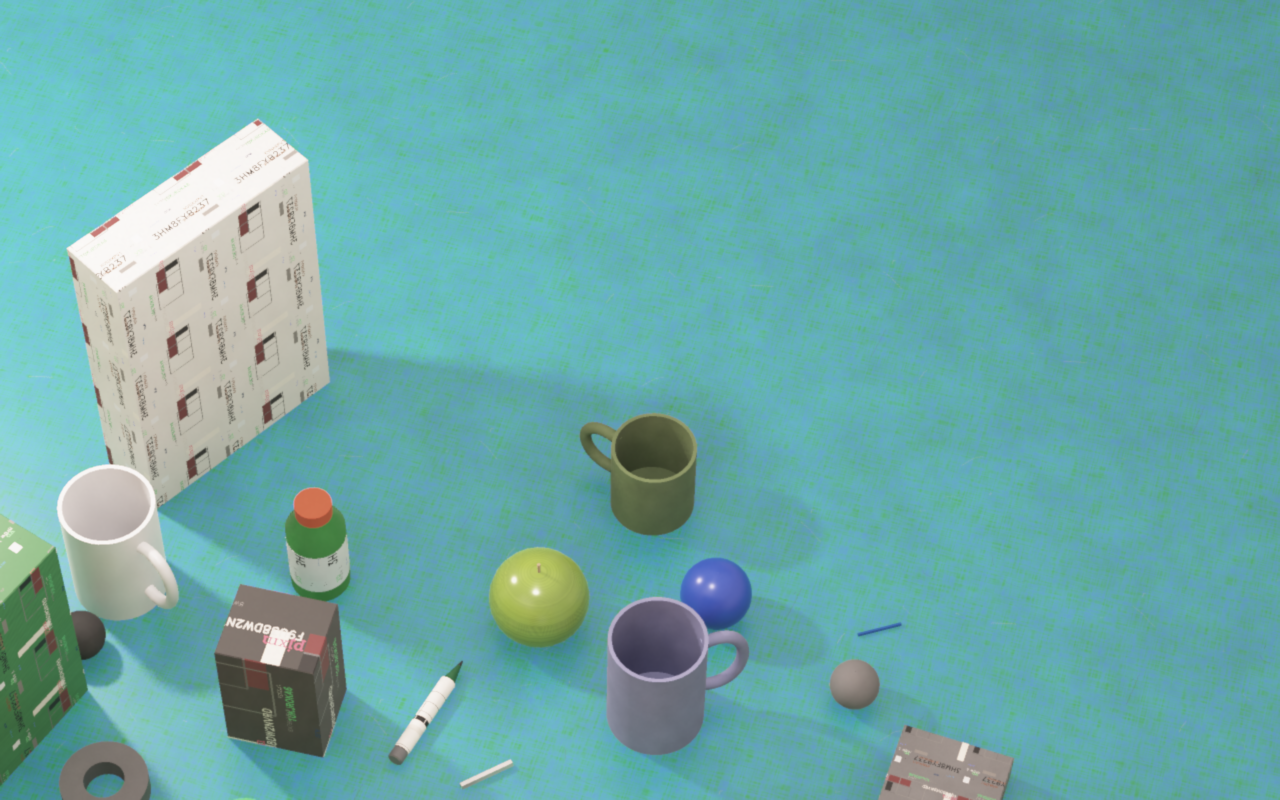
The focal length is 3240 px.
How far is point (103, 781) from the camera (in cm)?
253.5
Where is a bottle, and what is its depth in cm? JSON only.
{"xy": [317, 546], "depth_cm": 257.8}
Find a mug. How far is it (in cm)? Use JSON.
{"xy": [648, 471], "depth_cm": 271.7}
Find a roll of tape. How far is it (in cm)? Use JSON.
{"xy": [103, 764], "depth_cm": 252.6}
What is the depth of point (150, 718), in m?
2.57
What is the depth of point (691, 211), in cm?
289.5
